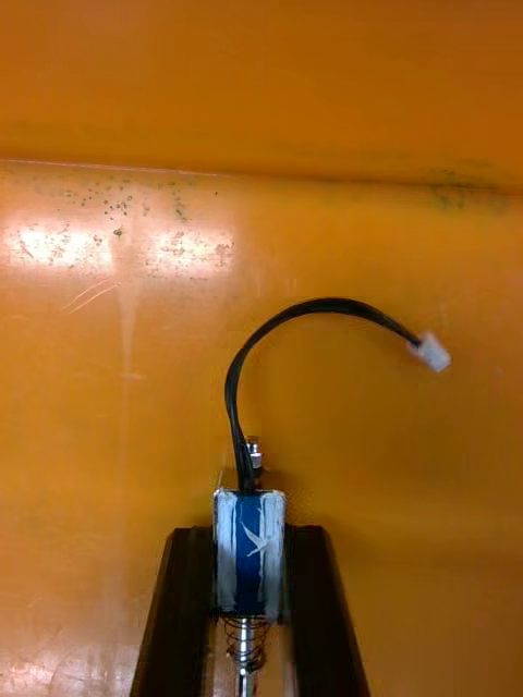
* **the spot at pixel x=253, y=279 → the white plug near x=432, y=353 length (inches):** 2
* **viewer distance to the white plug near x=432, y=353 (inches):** 4
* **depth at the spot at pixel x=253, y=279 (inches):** 4
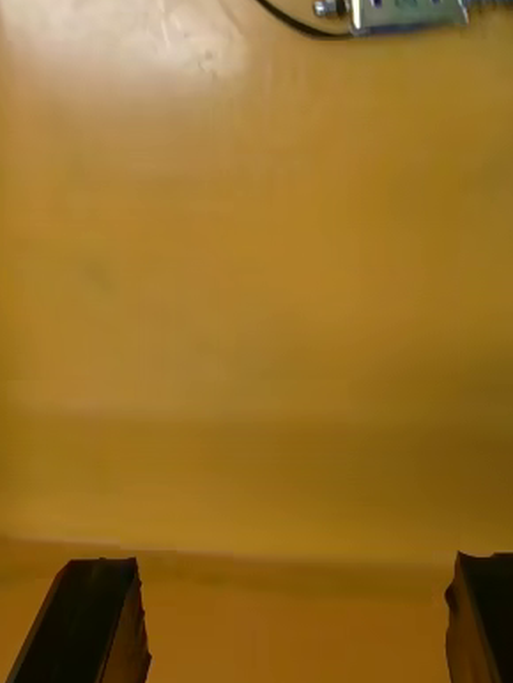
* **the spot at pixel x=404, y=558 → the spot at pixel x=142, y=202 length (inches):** 6
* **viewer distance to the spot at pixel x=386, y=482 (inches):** 9
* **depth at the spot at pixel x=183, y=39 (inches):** 7
